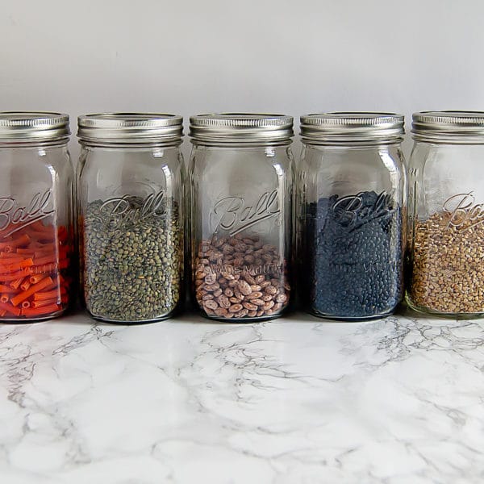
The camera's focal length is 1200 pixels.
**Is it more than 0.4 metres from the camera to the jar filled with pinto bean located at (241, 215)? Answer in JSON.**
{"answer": true}

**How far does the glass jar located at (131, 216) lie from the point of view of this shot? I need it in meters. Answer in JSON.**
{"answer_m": 1.008}

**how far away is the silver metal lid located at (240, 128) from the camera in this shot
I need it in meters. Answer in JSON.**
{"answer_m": 1.003}

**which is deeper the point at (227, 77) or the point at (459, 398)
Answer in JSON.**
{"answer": "point at (227, 77)"}

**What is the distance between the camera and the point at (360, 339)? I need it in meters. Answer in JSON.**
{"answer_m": 0.994}

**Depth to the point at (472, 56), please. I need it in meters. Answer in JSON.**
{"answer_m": 1.109}

